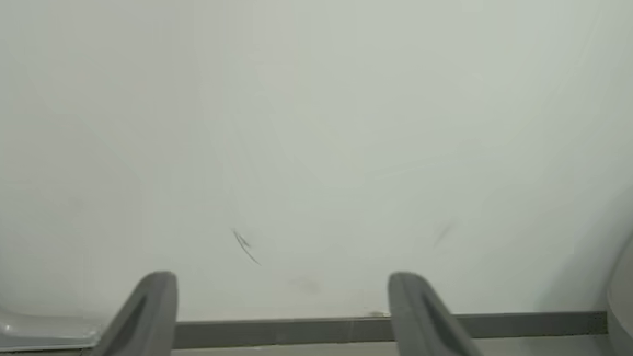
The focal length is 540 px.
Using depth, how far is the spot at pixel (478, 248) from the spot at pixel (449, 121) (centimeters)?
approximately 18.8 centimeters

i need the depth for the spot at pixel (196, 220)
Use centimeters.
approximately 64.4 centimeters

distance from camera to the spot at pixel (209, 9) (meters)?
approximately 0.555 meters

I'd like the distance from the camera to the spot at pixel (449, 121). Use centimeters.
approximately 63.3 centimeters

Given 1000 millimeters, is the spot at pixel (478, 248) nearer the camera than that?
yes

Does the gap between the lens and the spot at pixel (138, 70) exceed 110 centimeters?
no

